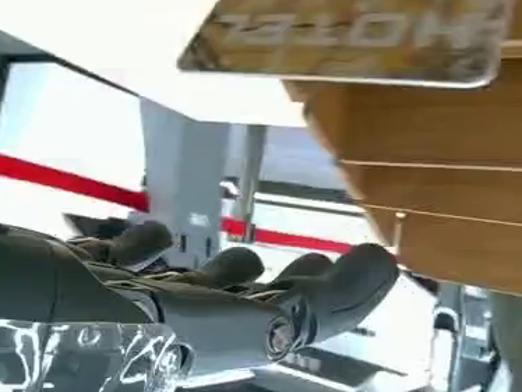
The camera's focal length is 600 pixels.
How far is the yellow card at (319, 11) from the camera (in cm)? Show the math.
Physical size ≈ 5.2 cm
Edges: (214, 11), (511, 11)
Apparent size = 511 - 214 = 297 px
Distance from the camera = focal length × physical size / apparent size = 600 × 5.2 / 297 = 10.5 cm
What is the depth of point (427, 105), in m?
0.17
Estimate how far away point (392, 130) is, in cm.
17.7
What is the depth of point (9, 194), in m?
3.46
